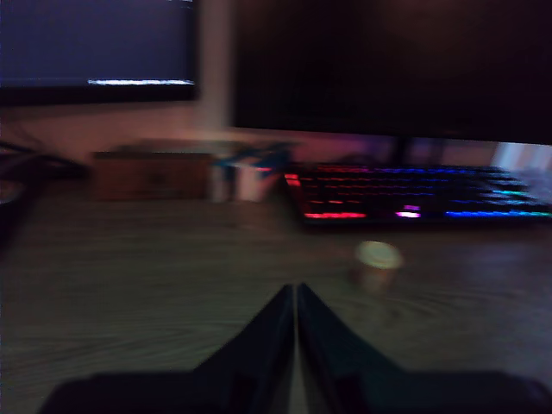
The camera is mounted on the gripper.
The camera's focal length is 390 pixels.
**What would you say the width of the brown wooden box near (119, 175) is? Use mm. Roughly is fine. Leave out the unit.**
59

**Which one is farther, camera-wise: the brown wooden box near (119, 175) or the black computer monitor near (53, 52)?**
brown wooden box

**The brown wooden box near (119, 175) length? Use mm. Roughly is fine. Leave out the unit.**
138

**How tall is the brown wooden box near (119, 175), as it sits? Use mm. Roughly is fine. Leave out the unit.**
53

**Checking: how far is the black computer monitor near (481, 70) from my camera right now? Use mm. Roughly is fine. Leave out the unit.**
483

